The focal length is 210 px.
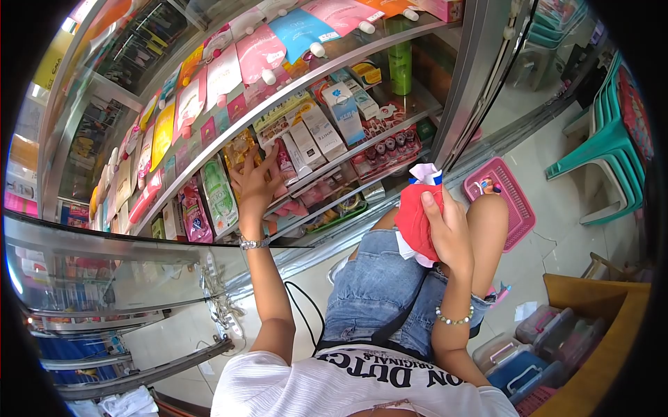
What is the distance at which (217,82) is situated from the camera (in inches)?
8.22

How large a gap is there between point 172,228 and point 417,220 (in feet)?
1.817

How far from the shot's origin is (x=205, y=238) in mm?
435

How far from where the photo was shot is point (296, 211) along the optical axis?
587mm

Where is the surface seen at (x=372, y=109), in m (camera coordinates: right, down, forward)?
(0.071, -0.186, 0.352)

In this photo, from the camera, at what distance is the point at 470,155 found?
70.8cm

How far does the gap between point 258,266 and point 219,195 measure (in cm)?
19.8

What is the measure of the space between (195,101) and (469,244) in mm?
411

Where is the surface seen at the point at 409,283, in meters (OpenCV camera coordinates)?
(0.146, 0.140, 0.381)

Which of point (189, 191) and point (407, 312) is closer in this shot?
point (407, 312)

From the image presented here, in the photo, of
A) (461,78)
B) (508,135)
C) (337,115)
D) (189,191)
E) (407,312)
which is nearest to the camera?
(461,78)

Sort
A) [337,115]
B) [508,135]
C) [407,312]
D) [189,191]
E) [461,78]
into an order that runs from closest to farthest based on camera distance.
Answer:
[461,78]
[337,115]
[407,312]
[189,191]
[508,135]

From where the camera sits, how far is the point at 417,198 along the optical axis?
246 mm

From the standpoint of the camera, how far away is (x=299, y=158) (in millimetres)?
384

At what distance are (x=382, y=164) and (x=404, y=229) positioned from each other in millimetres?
247

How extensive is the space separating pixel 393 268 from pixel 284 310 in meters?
0.223

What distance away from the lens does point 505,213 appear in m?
0.282

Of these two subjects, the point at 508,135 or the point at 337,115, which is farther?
the point at 508,135

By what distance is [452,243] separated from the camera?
229mm

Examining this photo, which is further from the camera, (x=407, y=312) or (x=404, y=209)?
(x=407, y=312)

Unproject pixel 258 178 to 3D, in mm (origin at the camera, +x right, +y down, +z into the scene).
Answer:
(-124, -55, 338)

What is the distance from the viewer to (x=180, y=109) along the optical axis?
23.2 cm

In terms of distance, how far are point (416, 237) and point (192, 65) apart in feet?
1.559
